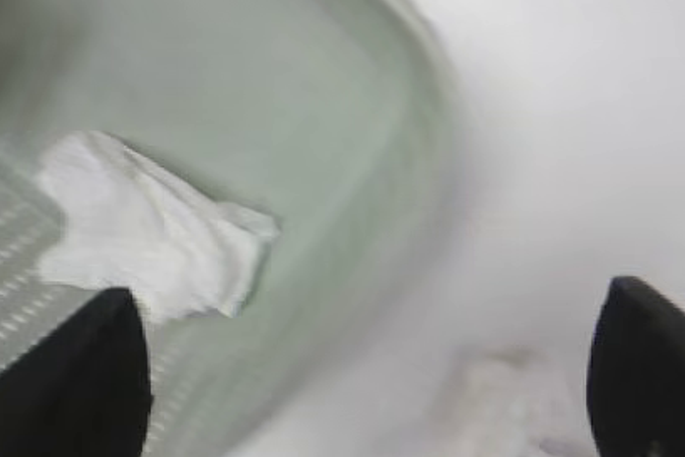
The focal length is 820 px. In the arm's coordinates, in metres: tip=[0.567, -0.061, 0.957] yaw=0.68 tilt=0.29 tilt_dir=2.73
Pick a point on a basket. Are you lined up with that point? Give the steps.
Basket: pixel (396, 94)
Where the gripper would land: (431, 171)
Gap right in the image: about -0.013 m
Gap up in the image: about 0.027 m
Image right, in the arm's axes = (cos(yaw), sin(yaw)) = (cos(0.68), sin(0.68)) = (0.778, 0.629)
Image up, in the arm's axes = (-sin(yaw), cos(yaw)) = (-0.629, 0.778)
Move = gap right * image right + gap up * image up = -0.013 * (0.778, 0.629) + 0.027 * (-0.629, 0.778) = (-0.027, 0.013) m
Target = tip + move = (0.567, -0.061) + (-0.027, 0.013) = (0.540, -0.048) m
Distance to move = sqrt((-0.027)^2 + 0.013^2) = 0.030 m
Lined up (within 0.02 m)? 0.030 >= 0.02, so no
